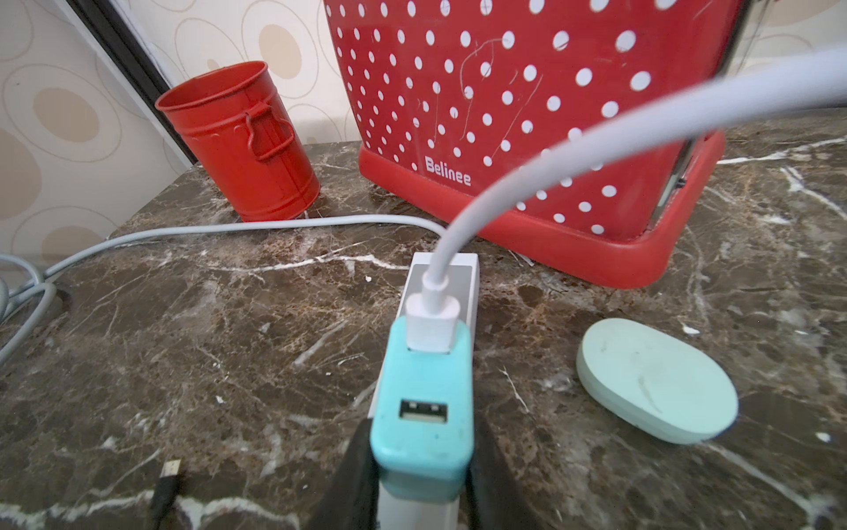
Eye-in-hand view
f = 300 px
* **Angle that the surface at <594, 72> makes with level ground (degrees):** 85
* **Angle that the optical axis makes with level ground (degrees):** 46
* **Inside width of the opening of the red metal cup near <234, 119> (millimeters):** 89
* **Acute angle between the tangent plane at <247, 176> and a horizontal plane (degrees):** 87
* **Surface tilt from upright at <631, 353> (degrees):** 87
